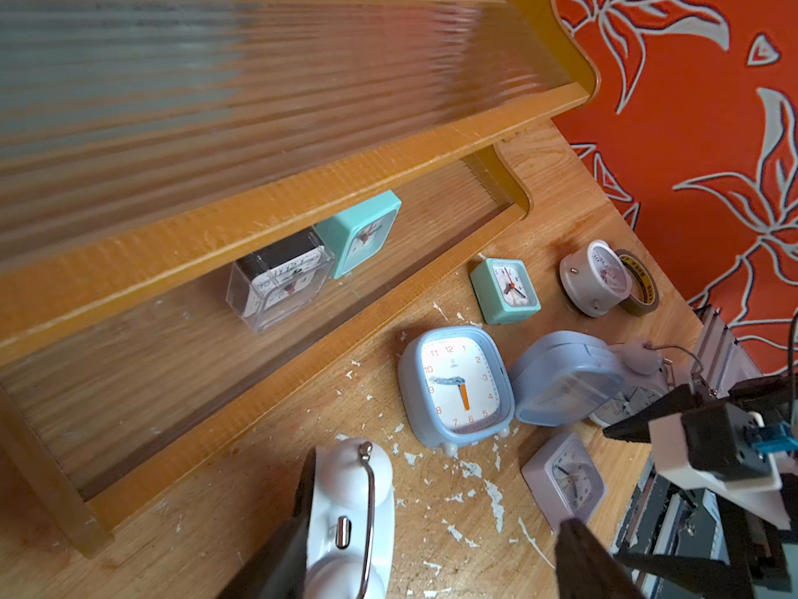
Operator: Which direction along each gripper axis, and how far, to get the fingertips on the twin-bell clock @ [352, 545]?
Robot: Left: 0.035 meters, down: 0.087 meters and forward: 0.057 meters
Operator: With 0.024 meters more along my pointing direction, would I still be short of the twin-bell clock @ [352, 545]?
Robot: Yes
